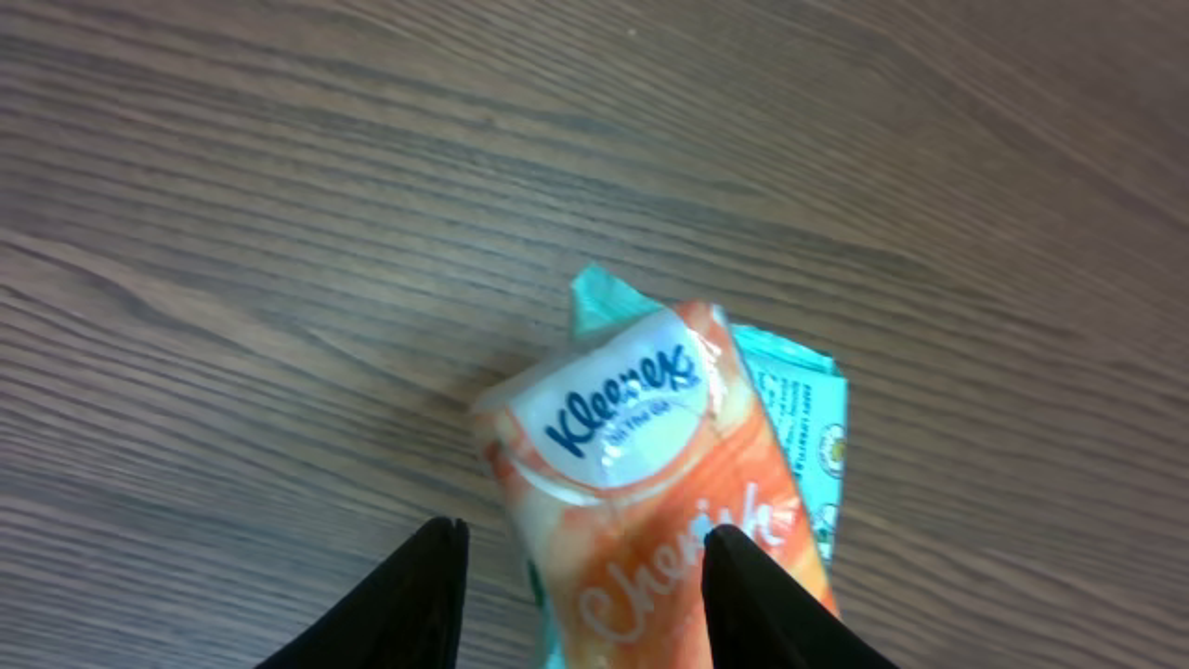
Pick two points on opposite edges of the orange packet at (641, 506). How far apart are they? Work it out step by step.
Actual size ≈ 5.0 cm
Endpoints: (529, 552), (778, 451)
Apparent size = √((778 - 529)² + (552 - 451)²) = 269 px
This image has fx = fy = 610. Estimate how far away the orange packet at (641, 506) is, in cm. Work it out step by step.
Distance = focal length · actual size / apparent size = 610 · 5.0 / 269 = 11.3 cm
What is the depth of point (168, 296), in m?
0.211
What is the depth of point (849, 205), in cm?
28.1
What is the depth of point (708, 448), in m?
0.110
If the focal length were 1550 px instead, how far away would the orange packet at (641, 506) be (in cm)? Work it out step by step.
Distance = focal length · actual size / apparent size = 1550 · 5.0 / 269 = 28.8 cm
